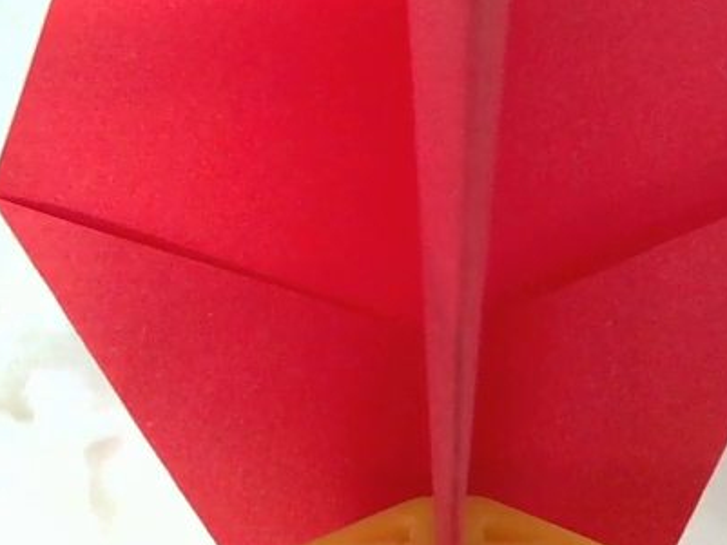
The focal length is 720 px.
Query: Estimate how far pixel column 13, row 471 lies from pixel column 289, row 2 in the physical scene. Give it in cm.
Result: 10.3 cm
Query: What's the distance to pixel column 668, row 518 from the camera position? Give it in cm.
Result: 11.1 cm
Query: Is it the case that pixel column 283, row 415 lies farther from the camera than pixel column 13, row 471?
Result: no
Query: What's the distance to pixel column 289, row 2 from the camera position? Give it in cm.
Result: 11.6 cm
